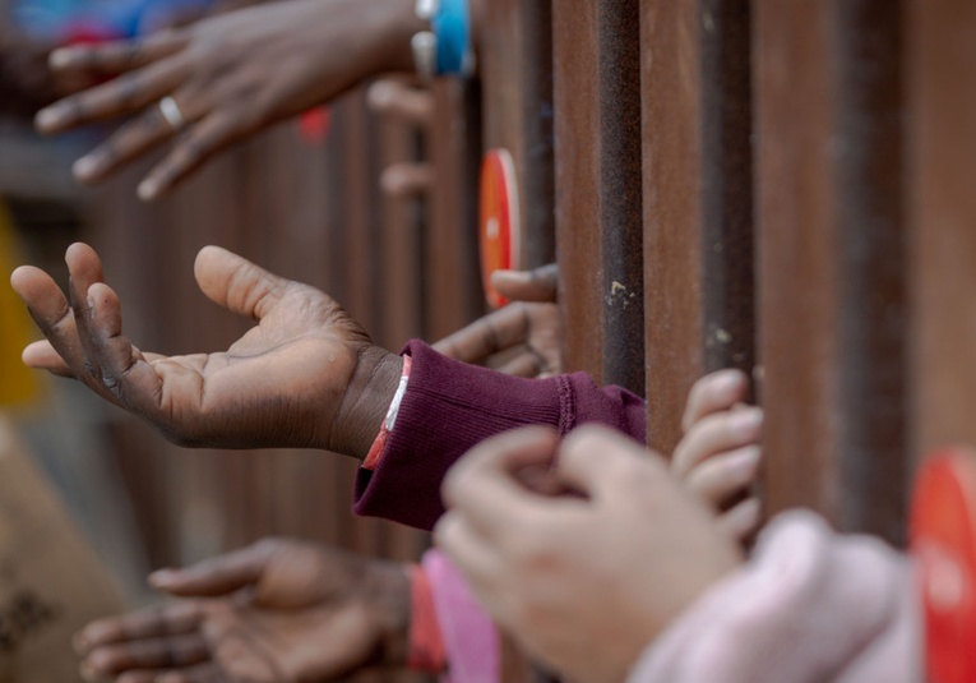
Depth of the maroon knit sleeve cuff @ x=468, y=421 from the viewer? 31.3 inches
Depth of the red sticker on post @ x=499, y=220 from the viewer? 41.6 inches
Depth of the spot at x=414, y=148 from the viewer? 57.2 inches
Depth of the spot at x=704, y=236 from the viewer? 28.9 inches
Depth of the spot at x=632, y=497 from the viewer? 24.6 inches
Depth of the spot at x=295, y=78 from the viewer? 46.4 inches
